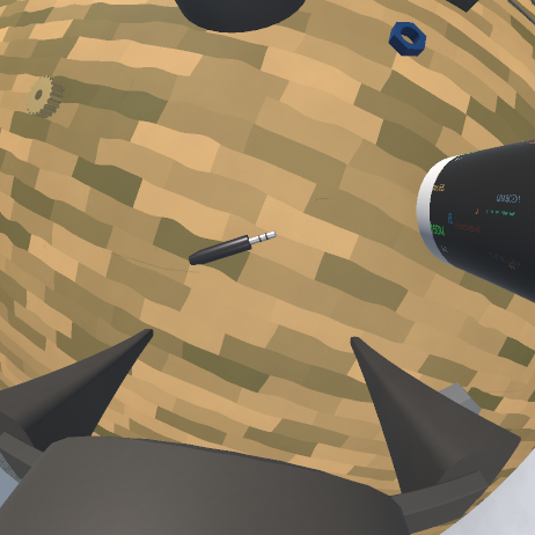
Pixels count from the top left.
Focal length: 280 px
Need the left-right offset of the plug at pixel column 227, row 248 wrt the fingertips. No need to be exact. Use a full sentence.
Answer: The left-right offset of the plug at pixel column 227, row 248 with respect to the end effector is 1 cm to the left.
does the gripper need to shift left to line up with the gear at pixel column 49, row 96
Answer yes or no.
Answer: yes
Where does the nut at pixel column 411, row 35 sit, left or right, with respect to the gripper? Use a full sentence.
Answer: Aligning the TCP with the nut at pixel column 411, row 35 requires a shift to the right.
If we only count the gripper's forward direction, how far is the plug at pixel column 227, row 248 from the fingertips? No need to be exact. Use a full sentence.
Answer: The forward offset of the plug at pixel column 227, row 248 from the gripper's fingertips along the gripper's axis is 2 cm.
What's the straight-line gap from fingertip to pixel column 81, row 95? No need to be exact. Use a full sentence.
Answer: The Euclidean distance from the gripper fingertips to pixel column 81, row 95 is 18 cm.
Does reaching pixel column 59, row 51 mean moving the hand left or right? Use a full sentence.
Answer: Compared with the jaws, pixel column 59, row 51 is off to the left.
